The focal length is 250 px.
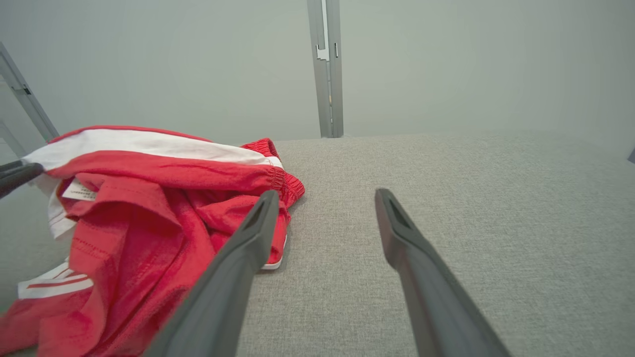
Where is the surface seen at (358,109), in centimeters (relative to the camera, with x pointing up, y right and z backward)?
(21.0, 12.6, -74.6)

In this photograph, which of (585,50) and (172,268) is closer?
(172,268)

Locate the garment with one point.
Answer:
(149, 208)

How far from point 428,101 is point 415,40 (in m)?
0.173

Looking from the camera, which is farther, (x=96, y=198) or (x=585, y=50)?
(x=585, y=50)

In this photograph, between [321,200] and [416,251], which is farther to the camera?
[321,200]

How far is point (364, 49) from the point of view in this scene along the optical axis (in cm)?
65.3

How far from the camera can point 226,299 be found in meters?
0.064

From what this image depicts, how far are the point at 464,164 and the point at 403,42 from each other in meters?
0.449

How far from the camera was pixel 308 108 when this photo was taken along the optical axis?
0.747 m

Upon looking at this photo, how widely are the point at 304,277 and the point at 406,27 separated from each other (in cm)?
66.7

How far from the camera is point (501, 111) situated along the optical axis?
706mm

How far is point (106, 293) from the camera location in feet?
0.507

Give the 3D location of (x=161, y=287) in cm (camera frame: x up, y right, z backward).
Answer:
(-7.5, -10.7, -16.5)

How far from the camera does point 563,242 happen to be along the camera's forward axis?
0.220 meters

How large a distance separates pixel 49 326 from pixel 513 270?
346 millimetres

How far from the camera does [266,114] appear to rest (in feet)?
2.509

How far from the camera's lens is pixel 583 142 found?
1.283 ft
